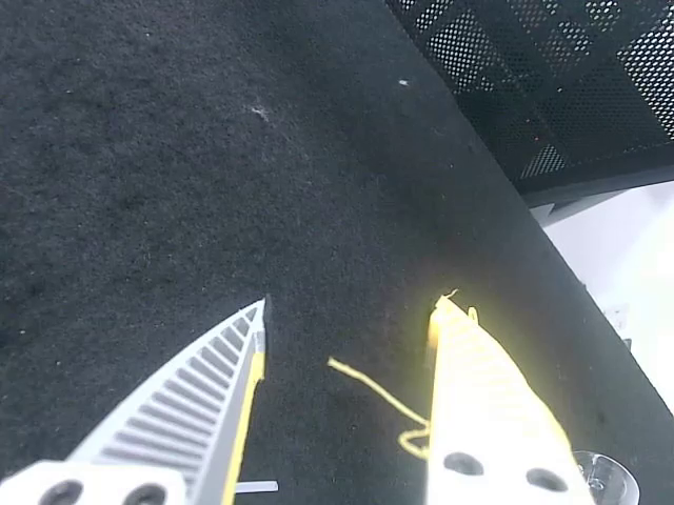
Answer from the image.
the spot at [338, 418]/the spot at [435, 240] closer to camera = The spot at [338, 418]
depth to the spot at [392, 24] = 0.401 meters
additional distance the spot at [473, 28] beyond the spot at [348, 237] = 0.157 meters
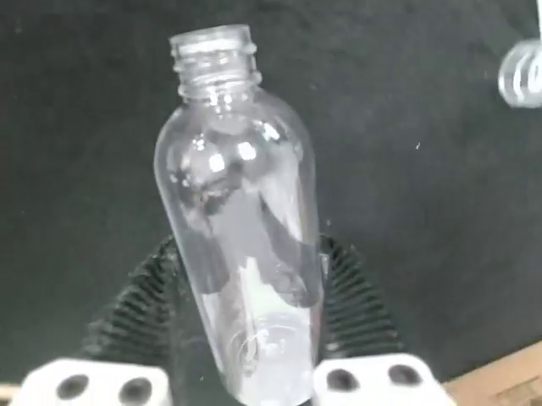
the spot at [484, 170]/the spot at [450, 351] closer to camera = The spot at [484, 170]
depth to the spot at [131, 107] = 0.132 meters
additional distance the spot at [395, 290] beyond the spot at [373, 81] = 0.024 meters
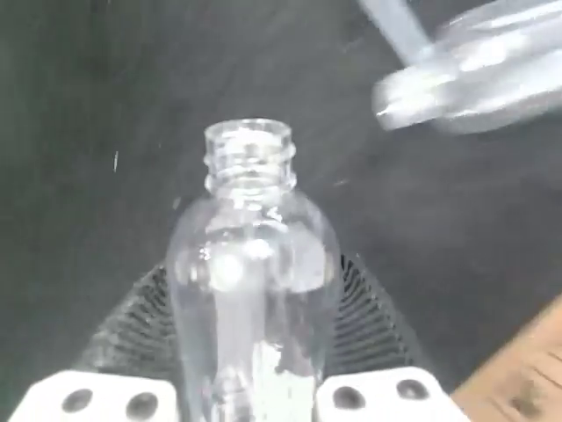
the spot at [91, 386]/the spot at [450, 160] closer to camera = The spot at [91, 386]
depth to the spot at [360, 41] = 0.161 meters
